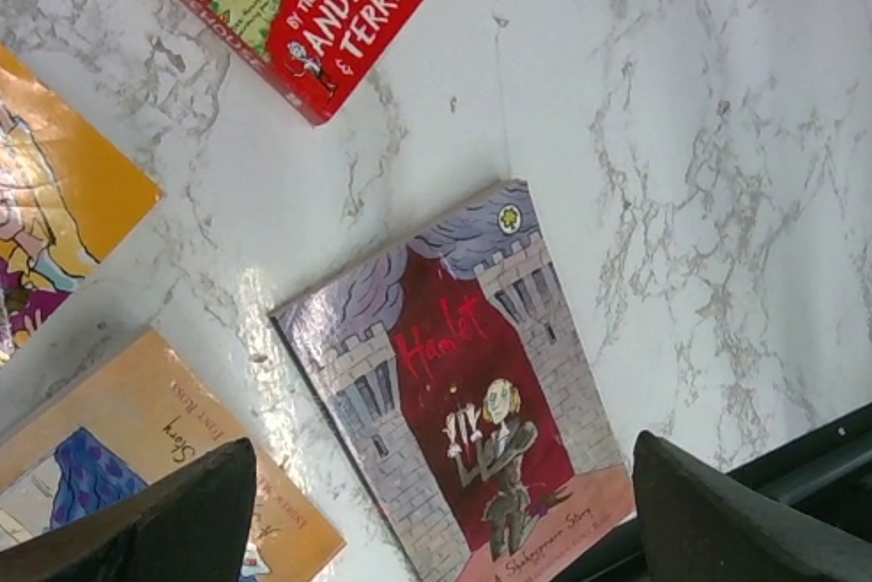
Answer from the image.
Check whether the red book located at (308, 11) sits less than 13 centimeters away from the jaw tips. No.
